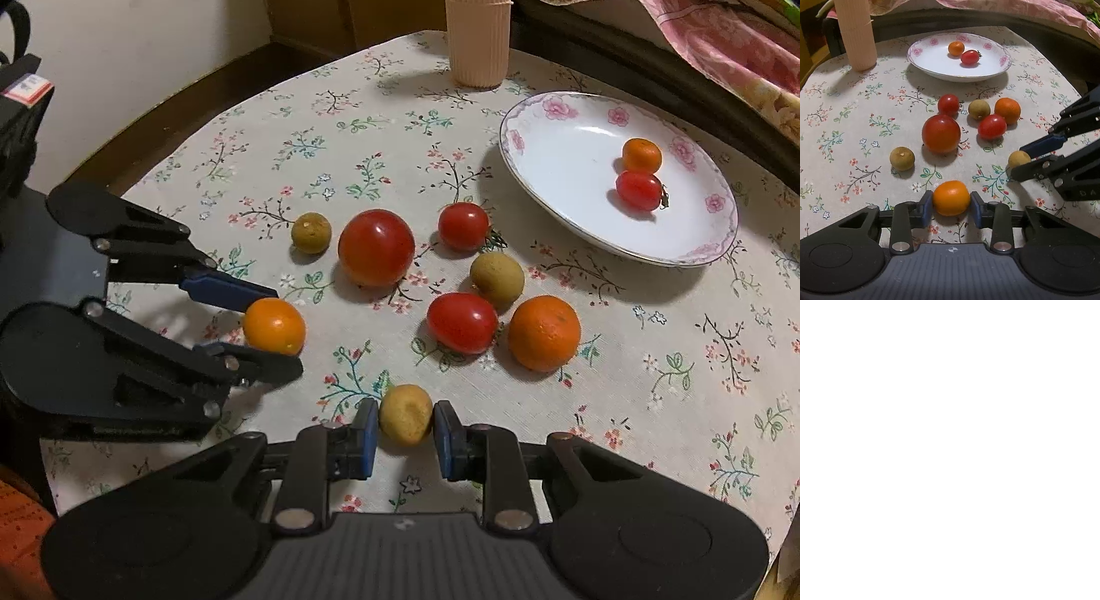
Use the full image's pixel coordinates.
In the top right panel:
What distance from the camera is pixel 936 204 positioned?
0.143m

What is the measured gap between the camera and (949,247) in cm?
5.7

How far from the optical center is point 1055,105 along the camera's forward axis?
0.822 ft

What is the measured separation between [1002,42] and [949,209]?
1.343 ft

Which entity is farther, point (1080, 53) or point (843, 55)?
point (1080, 53)

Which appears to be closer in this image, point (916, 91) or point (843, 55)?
point (916, 91)

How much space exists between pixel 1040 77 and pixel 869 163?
0.338 metres

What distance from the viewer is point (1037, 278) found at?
0.124 ft

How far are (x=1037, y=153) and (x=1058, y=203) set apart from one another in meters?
0.066

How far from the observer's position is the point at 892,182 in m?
0.174

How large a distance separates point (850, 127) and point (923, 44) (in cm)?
21.5

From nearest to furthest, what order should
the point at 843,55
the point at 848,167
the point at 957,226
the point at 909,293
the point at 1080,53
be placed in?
1. the point at 909,293
2. the point at 957,226
3. the point at 848,167
4. the point at 843,55
5. the point at 1080,53

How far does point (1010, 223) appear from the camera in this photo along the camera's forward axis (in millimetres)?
76

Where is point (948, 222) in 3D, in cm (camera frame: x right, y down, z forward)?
(-0.2, 7.0, 15.5)

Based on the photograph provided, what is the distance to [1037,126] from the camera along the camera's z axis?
0.737 feet

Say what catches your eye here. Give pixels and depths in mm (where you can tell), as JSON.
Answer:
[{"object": "glossy white china plate", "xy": [930, 67]}, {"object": "small brown fruits", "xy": [901, 158], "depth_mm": 167}, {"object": "tomatoes", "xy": [941, 133], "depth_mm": 170}, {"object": "matt cotton-like tablecloth", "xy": [837, 129], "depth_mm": 207}]

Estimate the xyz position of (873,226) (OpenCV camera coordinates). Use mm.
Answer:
(-39, 38, 75)

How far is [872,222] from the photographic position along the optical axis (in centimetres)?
7.4
